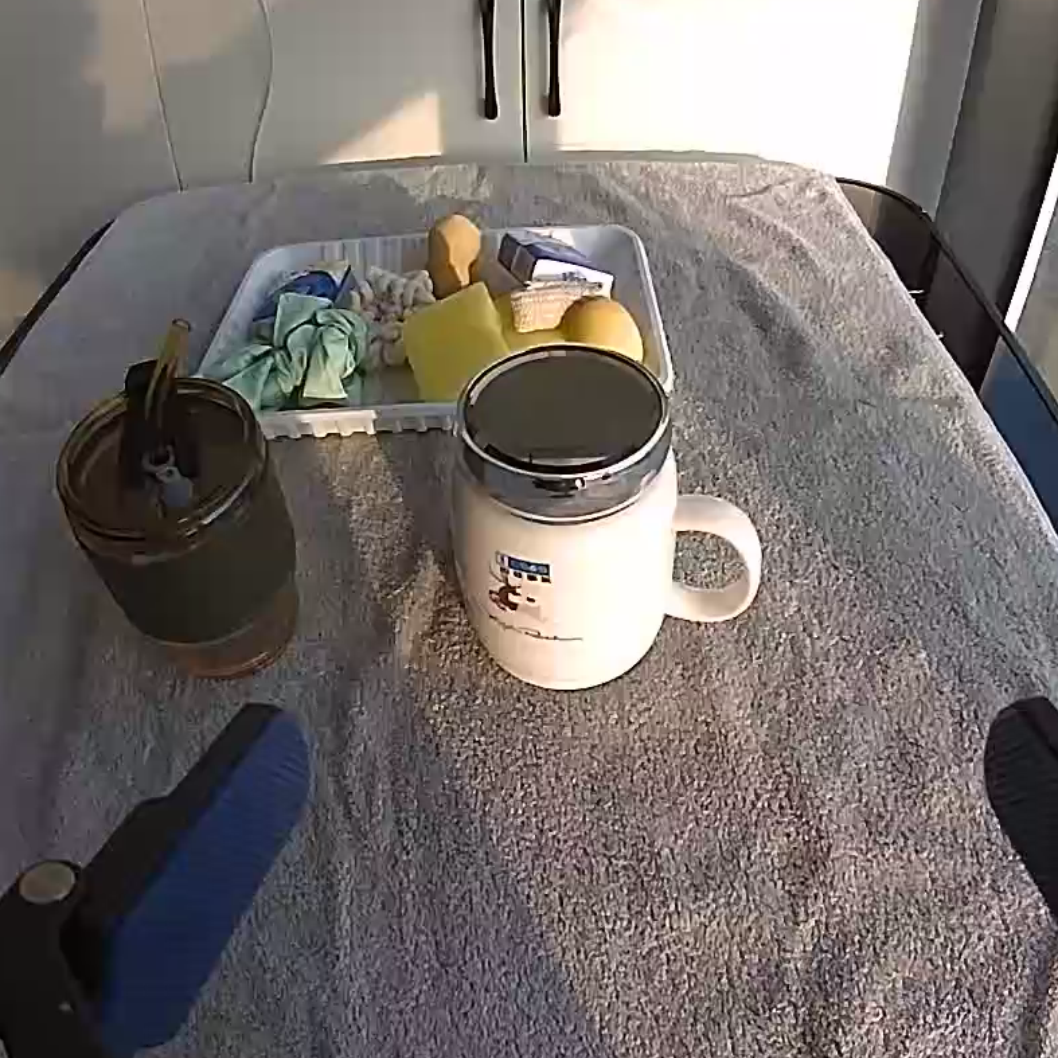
Prompt: Please say whether the white mug is narrow enough for gripper fingers that open to 140 millimetres. Answer in JSON.
Response: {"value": true}

Prompt: Should the green cloth at 307,348 go left or right if it is to be horizontally centred in this photo? Answer in JSON.
Response: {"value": "right"}

Prompt: As the camera sees it, how much left or right, up or down, and forward or back does the yellow sponge at 449,336 need to travel to get to the white mug at 569,512? Report lengths in millimeters. Count right and up and forward as positive. Answer in JSON.
Response: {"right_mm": 82, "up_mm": -88, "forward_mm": -169}

Prompt: The grey towel at 688,968 is where the yellow sponge has to end up. Which way does it move, left or right? Answer in JSON.
Response: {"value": "right"}

